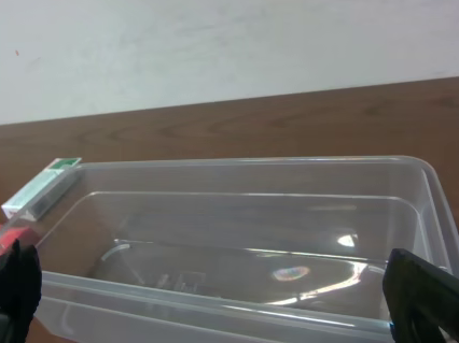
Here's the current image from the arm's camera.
**State the distance between the gripper fingertips and the container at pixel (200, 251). Answer in mm. Digits only.**
255

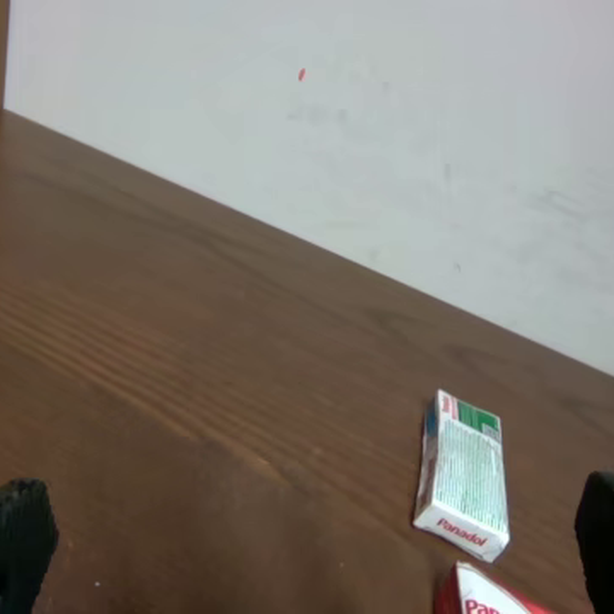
**State the distance between the gripper fingertips and the green-and-white box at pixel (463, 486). Answer in mm. Digits only.**
262

